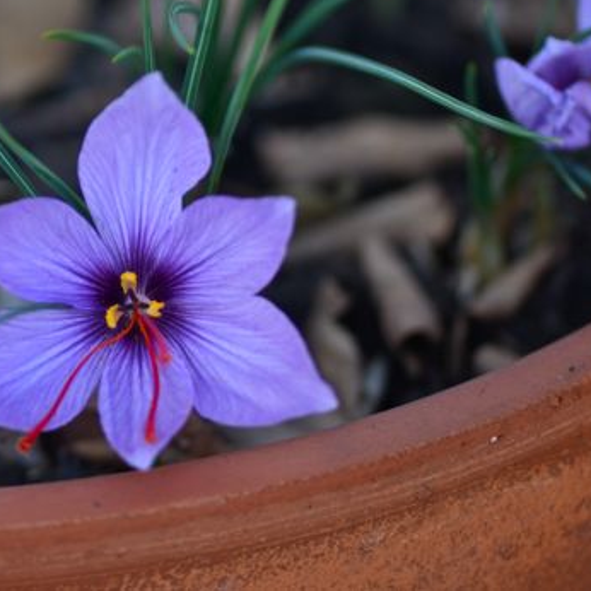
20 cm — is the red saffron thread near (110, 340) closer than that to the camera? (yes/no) No.
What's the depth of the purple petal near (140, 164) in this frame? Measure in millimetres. Around 366 mm.
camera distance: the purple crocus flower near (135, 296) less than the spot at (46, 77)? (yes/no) Yes.
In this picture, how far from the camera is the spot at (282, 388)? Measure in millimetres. 362 mm, roughly.
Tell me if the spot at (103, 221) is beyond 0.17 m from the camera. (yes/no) Yes.
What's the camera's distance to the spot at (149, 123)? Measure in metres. Somewhere near 0.362 m.
